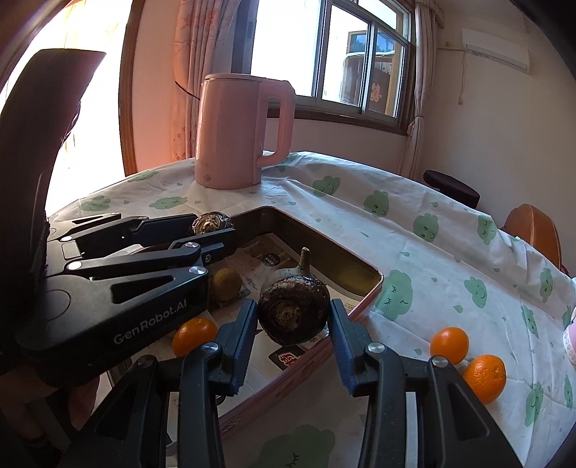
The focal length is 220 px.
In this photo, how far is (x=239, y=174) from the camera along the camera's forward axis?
1.239ft

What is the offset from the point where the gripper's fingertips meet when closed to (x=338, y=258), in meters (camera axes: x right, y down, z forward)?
(0.042, -0.027, 0.067)

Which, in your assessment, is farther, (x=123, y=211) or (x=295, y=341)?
(x=123, y=211)

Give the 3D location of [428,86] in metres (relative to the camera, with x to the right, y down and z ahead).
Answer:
(1.335, -1.557, 1.387)

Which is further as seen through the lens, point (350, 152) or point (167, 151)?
point (350, 152)

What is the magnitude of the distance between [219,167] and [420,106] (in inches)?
86.02

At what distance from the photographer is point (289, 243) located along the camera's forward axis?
0.242 meters

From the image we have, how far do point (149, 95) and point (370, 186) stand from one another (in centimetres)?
97.6

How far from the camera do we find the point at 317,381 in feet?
0.436

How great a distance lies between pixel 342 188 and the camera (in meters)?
0.374

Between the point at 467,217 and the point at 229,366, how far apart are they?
396 mm

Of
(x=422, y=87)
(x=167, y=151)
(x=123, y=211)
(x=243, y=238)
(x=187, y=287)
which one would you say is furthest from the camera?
(x=422, y=87)

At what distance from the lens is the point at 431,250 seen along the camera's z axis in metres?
0.280

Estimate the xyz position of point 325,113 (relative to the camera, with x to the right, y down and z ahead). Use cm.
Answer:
(22.9, -86.4, 122.4)

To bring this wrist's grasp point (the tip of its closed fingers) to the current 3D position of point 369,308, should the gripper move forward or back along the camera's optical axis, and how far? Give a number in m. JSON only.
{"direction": "forward", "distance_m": 0.032}

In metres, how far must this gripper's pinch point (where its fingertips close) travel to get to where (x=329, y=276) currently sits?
0.093

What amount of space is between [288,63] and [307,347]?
4.766 feet

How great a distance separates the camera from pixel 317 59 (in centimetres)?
103.1

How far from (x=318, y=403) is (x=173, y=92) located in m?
1.100

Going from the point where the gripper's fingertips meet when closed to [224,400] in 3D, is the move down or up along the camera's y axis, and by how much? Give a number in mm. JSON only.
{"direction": "down", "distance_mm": 62}

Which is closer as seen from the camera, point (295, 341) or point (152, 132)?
point (295, 341)

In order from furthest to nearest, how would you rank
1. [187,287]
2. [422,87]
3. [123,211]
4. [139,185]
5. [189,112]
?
[422,87] → [189,112] → [139,185] → [123,211] → [187,287]

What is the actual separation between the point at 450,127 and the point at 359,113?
1.114 metres

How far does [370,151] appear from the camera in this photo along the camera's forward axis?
165.4 cm

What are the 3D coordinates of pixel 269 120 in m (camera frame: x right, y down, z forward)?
(-0.115, -0.700, 1.069)

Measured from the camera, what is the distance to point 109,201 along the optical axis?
28.7 cm

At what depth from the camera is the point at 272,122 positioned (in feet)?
3.558
